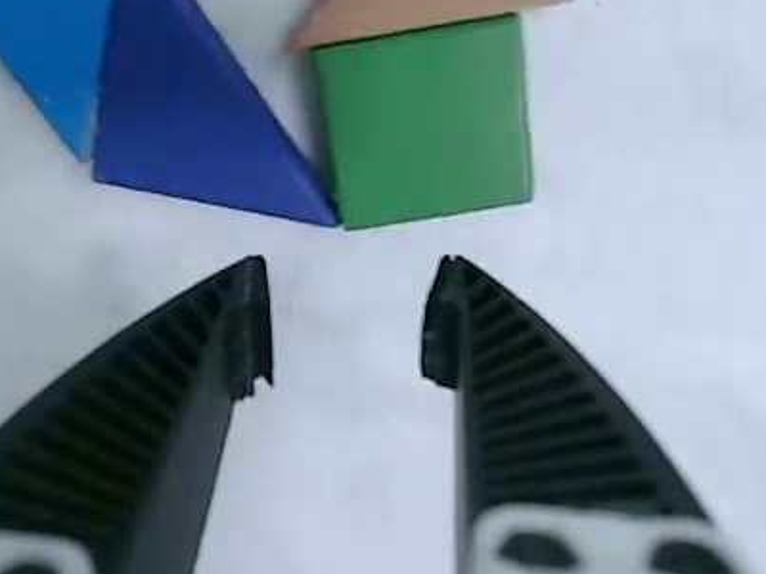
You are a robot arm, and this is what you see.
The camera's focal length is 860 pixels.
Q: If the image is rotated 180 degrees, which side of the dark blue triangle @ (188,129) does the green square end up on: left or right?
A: Left
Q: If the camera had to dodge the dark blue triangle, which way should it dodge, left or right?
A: Right
